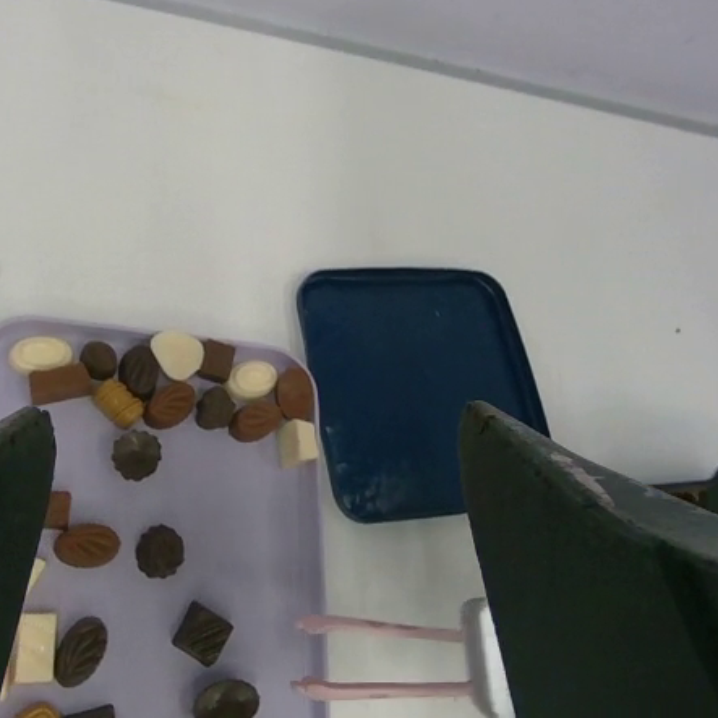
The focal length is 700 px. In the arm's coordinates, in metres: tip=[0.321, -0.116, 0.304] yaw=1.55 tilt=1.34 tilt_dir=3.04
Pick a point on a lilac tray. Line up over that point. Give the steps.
Lilac tray: at (263, 540)
Spot straight below the gripper: (94, 571)
Offset right in the image ≈ 0.102 m
Offset up in the image ≈ 0.021 m
Image right, in the arm's axes = (cos(yaw), sin(yaw)) = (cos(1.55), sin(1.55)) = (0.021, 1.000)
Image up, in the arm's axes = (-sin(yaw), cos(yaw)) = (-1.000, 0.021)
Move = offset right × image right + offset up × image up = 0.102 × (0.021, 1.000) + 0.021 × (-1.000, 0.021) = (-0.019, 0.102) m
Target = tip + move = (0.321, -0.116) + (-0.019, 0.102) = (0.302, -0.014) m
Length of the move = √((-0.019)² + 0.102²) = 0.104 m
Lined up before the move (within 0.02 m)? 0.104 ≥ 0.02, so no
